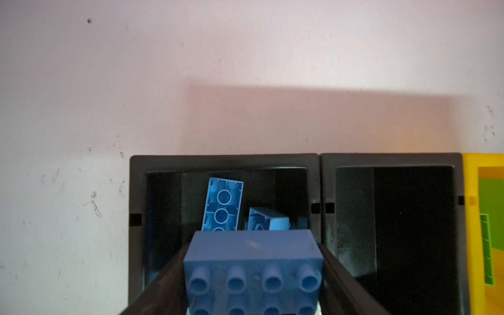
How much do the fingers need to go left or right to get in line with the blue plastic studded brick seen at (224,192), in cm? 2.6 cm to the left
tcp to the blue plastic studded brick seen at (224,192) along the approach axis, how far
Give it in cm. 7.3 cm
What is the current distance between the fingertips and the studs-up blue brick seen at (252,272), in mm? 24 mm
